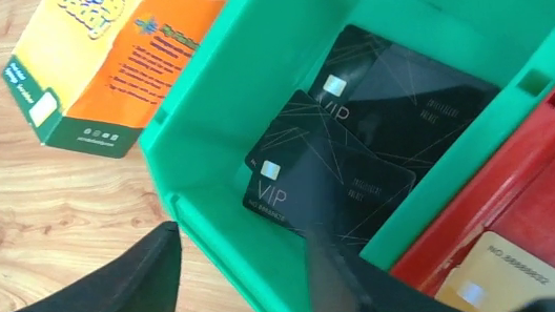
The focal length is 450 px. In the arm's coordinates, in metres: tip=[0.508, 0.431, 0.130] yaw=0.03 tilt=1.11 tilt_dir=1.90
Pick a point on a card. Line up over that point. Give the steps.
Card: at (301, 119)
Where the gripper would land: (335, 240)
Error right in the picture ≈ -0.015 m
Error up in the picture ≈ 0.066 m
Picture right, in the arm's axes = (cos(yaw), sin(yaw)) = (cos(0.03), sin(0.03)) = (1.000, 0.030)
Picture up, in the arm's axes = (-sin(yaw), cos(yaw)) = (-0.030, 1.000)
Move = error right × picture right + error up × picture up = -0.015 × (1.000, 0.030) + 0.066 × (-0.030, 1.000) = (-0.017, 0.066) m
Target = tip + move = (0.508, 0.431) + (-0.017, 0.066) = (0.491, 0.497) m
Length of the move = √((-0.017)² + 0.066²) = 0.068 m
Lined up to begin with (within 0.02 m)? 0.068 ≥ 0.02, so no
